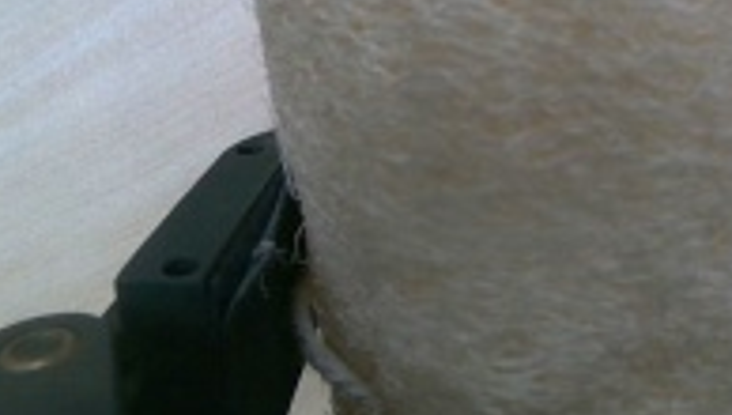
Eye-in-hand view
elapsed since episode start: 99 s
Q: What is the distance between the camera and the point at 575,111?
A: Roughly 4.8 centimetres
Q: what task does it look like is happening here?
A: Looks like the gripper is grasping or handling a soft, fuzzy item.
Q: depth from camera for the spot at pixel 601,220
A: Roughly 5.1 centimetres
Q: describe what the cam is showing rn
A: Blurry close-up of a large beige fuzzy, fibrous object right up against a black gripper-like part, with a pale surface behind.
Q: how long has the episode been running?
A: 99 s
